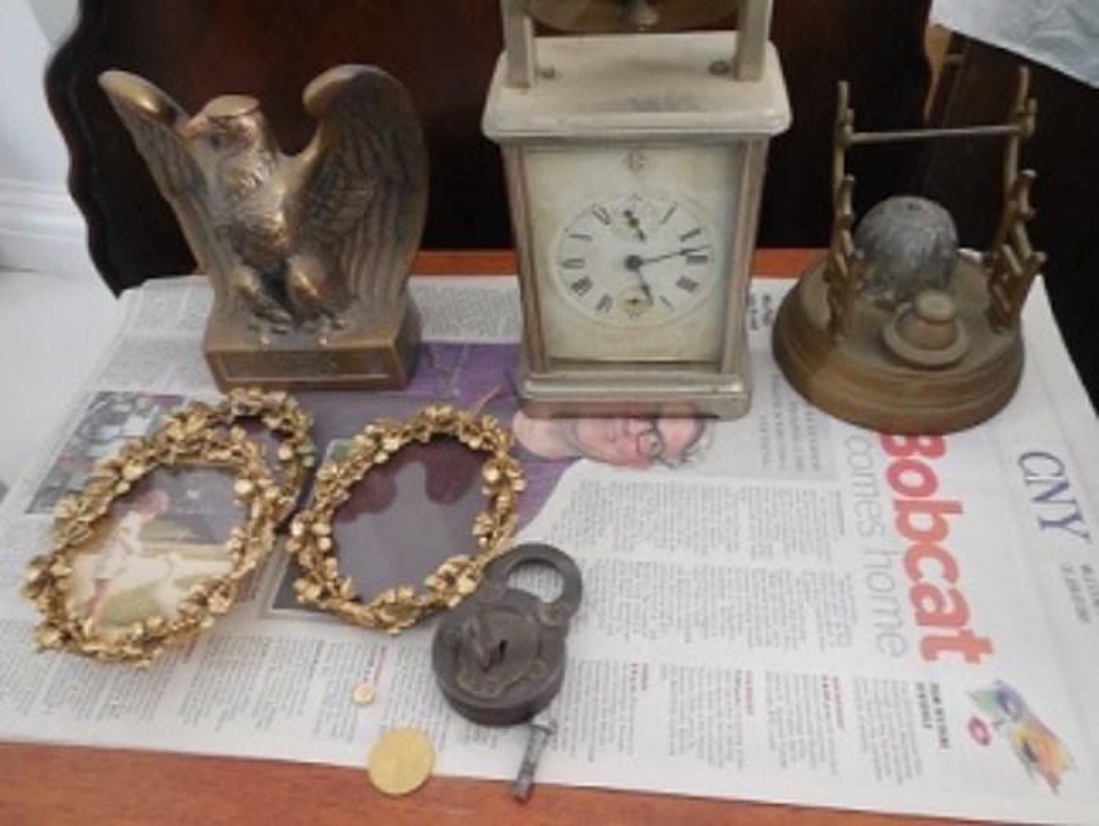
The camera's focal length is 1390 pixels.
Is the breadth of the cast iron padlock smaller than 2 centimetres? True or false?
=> False.
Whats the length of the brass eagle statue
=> The true length of the brass eagle statue, not its pixel size, is 17.6 centimetres.
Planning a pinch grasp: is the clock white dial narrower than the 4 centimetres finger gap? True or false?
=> False.
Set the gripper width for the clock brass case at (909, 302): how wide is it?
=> The real-world width of the clock brass case at (909, 302) is close to 9.5 centimetres.
